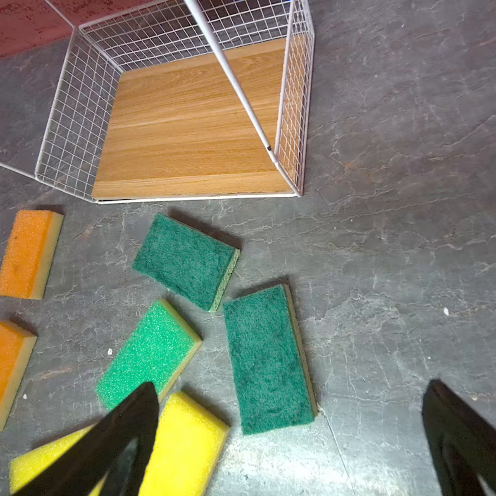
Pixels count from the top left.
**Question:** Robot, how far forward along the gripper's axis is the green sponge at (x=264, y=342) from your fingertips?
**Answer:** 13.5 cm in the pointing direction.

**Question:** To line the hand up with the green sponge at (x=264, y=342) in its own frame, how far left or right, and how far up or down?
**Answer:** You'd move 1.8 cm left and 11.2 cm down.

